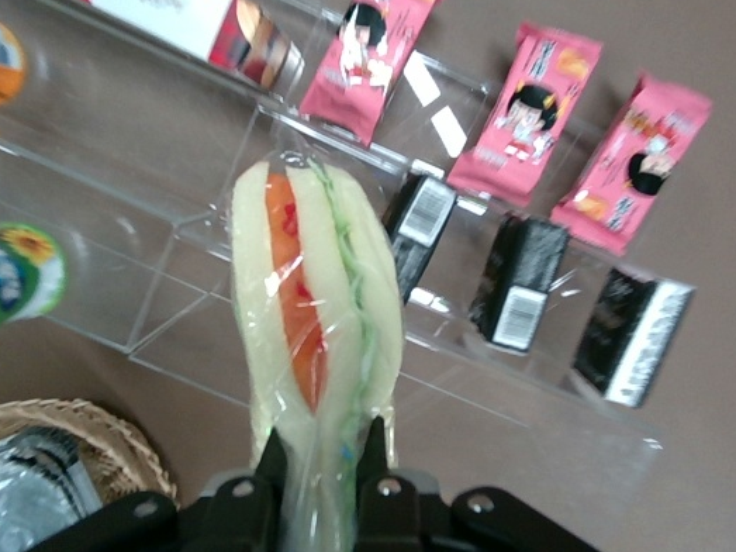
Assess if the sandwich @ x=317, y=304 is at a larger distance from the camera than the surface at x=166, y=79. -> no
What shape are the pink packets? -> Roughly rectangular
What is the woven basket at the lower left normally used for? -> Holding or carrying items
Which has the larger distance to the camera, the surface at x=262, y=73 or the surface at x=111, y=409? -> the surface at x=111, y=409
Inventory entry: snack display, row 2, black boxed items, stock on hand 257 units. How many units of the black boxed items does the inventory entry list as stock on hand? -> The entry lists 257 units in stock.
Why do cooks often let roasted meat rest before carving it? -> Resting helps the meat keep its juices when it is cut.
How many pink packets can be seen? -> There are three pink packets.
How far apart, point to point, are the surface at x=619, y=223 and the sandwich @ x=317, y=304? -> 29.2cm
Does the surface at x=619, y=223 or the surface at x=438, y=293 sit farther from the camera? -> the surface at x=438, y=293
